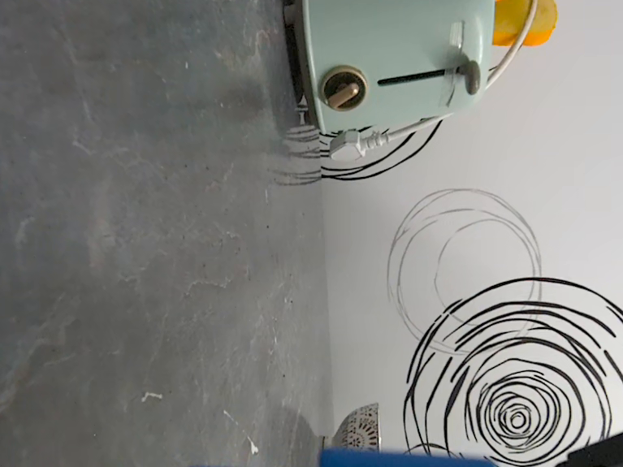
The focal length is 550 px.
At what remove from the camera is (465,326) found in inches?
28.60

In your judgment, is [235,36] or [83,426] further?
[235,36]

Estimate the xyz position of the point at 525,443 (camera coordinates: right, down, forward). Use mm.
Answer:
(277, 260, 718)

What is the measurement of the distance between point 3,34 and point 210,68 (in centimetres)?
14.6

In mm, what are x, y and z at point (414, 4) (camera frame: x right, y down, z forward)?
(78, -165, 452)

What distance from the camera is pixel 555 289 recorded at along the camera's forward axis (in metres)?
0.713

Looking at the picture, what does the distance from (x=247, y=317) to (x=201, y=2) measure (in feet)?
0.472

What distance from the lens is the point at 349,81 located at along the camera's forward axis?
473 mm

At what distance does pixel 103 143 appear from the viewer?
147 mm

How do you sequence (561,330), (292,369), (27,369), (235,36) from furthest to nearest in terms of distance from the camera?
(561,330) > (292,369) > (235,36) > (27,369)

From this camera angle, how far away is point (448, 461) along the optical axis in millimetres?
57

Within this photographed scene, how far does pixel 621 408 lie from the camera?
705 millimetres

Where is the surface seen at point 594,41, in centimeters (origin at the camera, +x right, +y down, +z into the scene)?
(33.4, -21.0, 70.5)

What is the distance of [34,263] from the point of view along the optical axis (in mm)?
112

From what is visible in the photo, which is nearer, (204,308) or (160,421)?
(160,421)

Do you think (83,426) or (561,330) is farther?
(561,330)

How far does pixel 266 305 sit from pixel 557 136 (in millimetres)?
520

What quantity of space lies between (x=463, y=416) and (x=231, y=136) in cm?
57.7

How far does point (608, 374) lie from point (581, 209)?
199 mm

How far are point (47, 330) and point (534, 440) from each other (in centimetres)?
73.3

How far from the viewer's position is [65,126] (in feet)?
0.423

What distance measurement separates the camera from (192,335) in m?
0.203

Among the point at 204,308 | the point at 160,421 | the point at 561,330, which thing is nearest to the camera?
the point at 160,421
